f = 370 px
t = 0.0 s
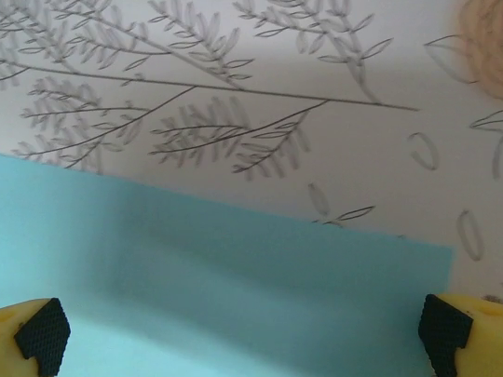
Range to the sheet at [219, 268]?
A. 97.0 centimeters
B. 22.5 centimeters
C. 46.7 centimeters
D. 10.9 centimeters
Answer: D
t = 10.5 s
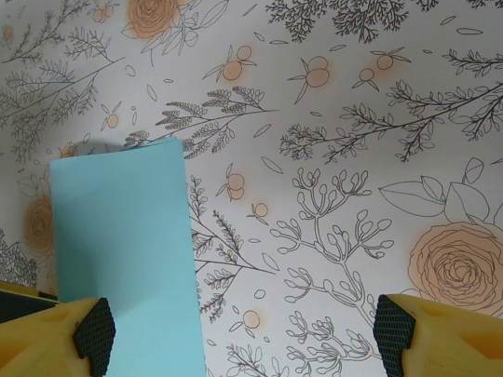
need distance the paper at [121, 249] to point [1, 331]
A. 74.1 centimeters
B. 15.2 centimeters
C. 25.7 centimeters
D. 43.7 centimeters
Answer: B
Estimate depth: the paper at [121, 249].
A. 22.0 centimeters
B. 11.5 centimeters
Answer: A
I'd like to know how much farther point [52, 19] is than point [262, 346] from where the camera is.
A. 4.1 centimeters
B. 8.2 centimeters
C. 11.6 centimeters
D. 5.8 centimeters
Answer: B
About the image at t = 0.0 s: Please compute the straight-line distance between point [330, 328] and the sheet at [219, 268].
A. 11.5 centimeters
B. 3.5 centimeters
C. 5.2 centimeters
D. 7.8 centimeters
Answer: B
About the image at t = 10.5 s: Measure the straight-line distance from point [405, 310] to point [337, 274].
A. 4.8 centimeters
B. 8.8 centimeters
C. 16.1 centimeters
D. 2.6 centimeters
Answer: B
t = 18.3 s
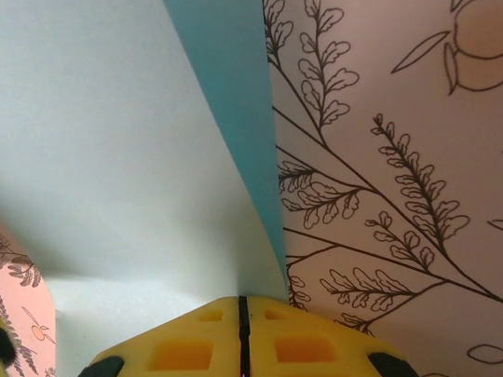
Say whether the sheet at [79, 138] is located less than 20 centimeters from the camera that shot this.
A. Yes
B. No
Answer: A
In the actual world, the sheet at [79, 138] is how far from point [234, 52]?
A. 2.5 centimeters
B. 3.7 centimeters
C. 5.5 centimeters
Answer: C
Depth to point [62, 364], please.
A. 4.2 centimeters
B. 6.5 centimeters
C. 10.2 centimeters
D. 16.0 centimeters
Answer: D
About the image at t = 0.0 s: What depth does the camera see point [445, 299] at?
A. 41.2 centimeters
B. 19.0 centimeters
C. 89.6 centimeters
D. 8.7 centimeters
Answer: D
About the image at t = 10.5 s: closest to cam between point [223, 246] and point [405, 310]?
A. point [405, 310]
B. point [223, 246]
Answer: A
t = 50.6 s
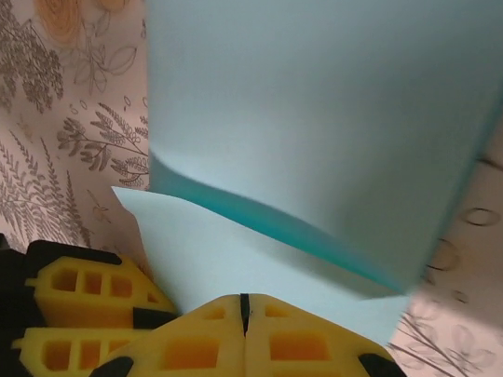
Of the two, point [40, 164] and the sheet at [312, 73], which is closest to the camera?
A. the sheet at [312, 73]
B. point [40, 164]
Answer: A
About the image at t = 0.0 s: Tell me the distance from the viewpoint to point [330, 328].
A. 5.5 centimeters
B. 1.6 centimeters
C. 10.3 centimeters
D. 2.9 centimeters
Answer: C
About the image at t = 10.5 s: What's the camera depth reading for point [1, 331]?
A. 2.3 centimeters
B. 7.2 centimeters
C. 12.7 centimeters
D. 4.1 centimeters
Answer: B
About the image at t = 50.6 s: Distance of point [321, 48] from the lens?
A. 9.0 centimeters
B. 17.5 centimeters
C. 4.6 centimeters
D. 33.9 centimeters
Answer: A
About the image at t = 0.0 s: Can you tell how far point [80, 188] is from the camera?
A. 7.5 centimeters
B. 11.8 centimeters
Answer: B
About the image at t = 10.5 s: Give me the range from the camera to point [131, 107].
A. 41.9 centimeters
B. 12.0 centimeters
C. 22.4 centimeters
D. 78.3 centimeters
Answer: C
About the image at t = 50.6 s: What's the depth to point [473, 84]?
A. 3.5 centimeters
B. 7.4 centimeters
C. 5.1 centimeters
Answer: B
